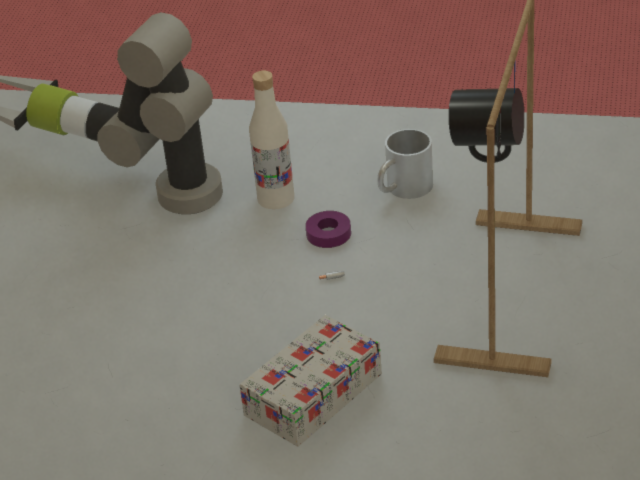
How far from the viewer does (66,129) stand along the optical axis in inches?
101.55

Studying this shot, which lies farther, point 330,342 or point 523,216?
point 523,216

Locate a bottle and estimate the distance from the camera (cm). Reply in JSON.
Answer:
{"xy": [270, 147], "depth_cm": 245.7}

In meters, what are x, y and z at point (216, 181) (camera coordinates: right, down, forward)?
(-0.165, -0.093, 2.542)

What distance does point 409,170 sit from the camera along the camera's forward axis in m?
2.493

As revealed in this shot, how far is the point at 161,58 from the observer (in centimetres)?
236.8

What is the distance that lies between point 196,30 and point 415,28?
60.6 centimetres

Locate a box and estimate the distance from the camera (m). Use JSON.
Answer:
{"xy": [311, 380], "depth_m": 2.127}

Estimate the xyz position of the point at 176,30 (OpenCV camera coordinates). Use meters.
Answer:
(-0.217, -0.316, 2.406)

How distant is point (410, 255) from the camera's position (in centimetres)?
241.5

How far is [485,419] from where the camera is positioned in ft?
6.987

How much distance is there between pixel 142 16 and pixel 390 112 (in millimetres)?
1913

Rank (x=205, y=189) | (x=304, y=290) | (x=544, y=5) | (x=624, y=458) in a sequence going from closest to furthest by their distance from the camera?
1. (x=624, y=458)
2. (x=304, y=290)
3. (x=205, y=189)
4. (x=544, y=5)

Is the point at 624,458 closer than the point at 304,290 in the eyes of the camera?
Yes

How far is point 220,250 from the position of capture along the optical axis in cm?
245.8

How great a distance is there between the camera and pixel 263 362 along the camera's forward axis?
7.383ft

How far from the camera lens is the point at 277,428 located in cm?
212.5

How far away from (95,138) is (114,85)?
167.2 cm

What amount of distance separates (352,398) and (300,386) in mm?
93
